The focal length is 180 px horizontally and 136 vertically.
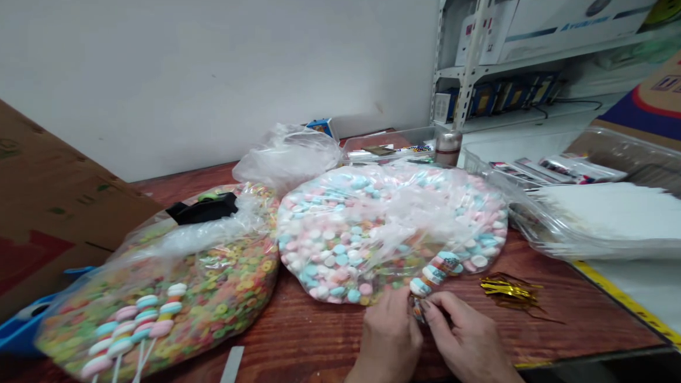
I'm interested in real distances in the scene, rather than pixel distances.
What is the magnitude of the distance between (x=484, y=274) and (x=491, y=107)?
41.56 inches

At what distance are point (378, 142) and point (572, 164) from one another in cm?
65.5

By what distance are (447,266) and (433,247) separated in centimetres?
12.9

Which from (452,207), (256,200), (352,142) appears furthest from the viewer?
(352,142)

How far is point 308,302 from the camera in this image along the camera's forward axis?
35.9 centimetres

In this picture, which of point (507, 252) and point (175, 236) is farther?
point (175, 236)

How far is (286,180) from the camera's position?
0.567 meters

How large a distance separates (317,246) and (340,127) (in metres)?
0.933

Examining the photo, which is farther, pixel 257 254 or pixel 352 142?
pixel 352 142

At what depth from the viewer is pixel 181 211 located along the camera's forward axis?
479 mm

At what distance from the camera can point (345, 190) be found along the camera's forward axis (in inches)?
17.78

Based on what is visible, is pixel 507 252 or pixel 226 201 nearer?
pixel 507 252

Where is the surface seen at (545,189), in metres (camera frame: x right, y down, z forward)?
(0.506, -0.007, 0.416)

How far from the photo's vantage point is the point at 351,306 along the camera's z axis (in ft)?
1.084

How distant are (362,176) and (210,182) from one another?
94.1cm

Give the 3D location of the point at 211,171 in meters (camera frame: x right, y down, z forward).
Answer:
(-0.772, -0.163, 1.172)

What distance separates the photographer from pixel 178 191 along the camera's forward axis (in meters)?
0.993

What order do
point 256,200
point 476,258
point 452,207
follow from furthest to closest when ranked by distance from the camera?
point 256,200 → point 452,207 → point 476,258

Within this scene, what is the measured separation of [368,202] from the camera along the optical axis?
46.2 cm

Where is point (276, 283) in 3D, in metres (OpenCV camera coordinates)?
(-0.140, 0.272, 0.411)

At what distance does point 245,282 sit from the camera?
35.3 cm

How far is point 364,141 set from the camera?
921 millimetres

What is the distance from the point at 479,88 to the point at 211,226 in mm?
1281
